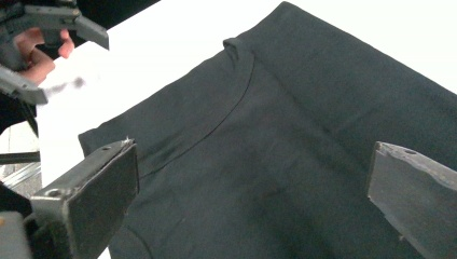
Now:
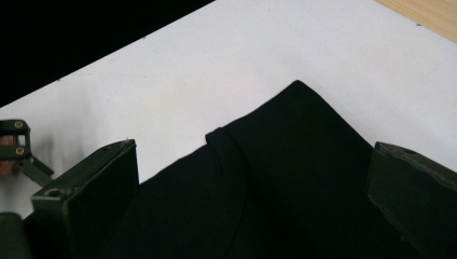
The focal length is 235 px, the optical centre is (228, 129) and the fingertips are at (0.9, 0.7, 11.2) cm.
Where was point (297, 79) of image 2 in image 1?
[284, 1]
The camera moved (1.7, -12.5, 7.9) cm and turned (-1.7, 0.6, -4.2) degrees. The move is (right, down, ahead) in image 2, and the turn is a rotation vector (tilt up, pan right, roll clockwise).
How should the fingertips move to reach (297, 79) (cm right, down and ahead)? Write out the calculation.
In image 1: (284, 1)
Lens distortion: small
With the camera's turn undone = (284, 1) rotated by (1.7, -0.6, 4.2) degrees = (292, -3)
Disparity in y = -3 - 79 = -82 px
Pixels from centre = -3 - 129 = -132 px
Depth = (focal length × move down - pixels from centre × move ahead) / disparity = (235 × (-12.5) - (-132) × 7.9) / (-82) = (-2937.5 - (-1042.8)) / (-82) = -1894.7 / (-82) = 23.1 cm
Right of the camera = (x - centre x) × depth / focal length = (297 - 228) × 23.1 / 235 = 6.8 cm
Down from the camera = (y - centre y) × depth / focal length = (79 - 129) × 23.1 / 235 = -4.9 cm
Offset = (right, down, depth) - fingertips = (6.8, -4.9, 23.1) - (0.9, 0.7, 11.2) = (5.9, -5.6, 11.9) cm
Between the fingers? no
